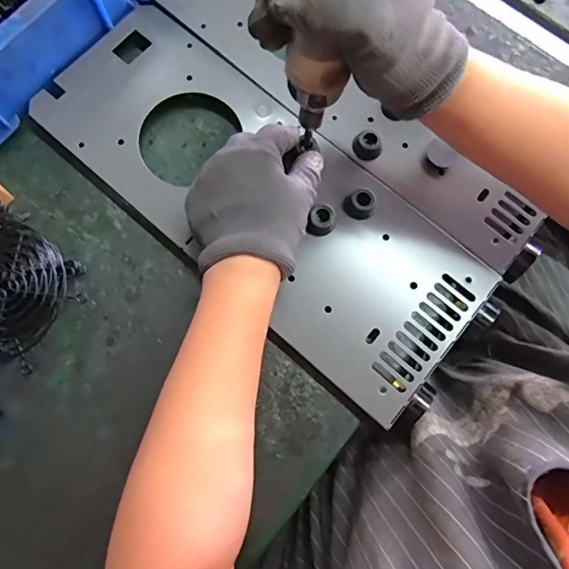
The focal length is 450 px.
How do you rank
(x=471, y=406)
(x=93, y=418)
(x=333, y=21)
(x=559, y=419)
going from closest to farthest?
(x=333, y=21) < (x=559, y=419) < (x=93, y=418) < (x=471, y=406)

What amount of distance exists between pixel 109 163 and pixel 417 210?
0.837 feet

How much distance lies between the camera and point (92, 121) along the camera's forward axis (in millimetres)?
371

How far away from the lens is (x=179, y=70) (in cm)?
38.6

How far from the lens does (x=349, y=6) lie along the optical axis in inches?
7.92

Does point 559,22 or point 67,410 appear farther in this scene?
point 559,22

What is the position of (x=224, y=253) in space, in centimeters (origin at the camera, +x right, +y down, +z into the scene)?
(-4.0, -2.1, 29.9)

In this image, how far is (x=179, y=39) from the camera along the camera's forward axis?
390 millimetres

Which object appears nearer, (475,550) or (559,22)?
(475,550)

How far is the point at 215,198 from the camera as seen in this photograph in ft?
1.00

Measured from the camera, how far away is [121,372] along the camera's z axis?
35.2cm

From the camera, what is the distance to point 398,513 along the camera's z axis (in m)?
0.30

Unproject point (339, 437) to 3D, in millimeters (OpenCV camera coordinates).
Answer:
(41, 114, 350)

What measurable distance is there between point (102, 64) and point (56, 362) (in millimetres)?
255

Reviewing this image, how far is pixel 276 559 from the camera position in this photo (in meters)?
0.46

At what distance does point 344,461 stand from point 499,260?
22.4 centimetres

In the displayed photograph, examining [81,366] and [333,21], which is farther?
[81,366]

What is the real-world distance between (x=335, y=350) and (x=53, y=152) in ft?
0.95

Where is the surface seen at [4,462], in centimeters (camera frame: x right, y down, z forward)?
(-20.5, 13.0, 33.8)

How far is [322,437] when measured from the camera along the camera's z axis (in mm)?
349

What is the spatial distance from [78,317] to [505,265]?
0.34 m

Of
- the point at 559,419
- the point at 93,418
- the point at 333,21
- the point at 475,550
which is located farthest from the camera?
the point at 93,418

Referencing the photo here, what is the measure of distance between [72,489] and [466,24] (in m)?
0.52
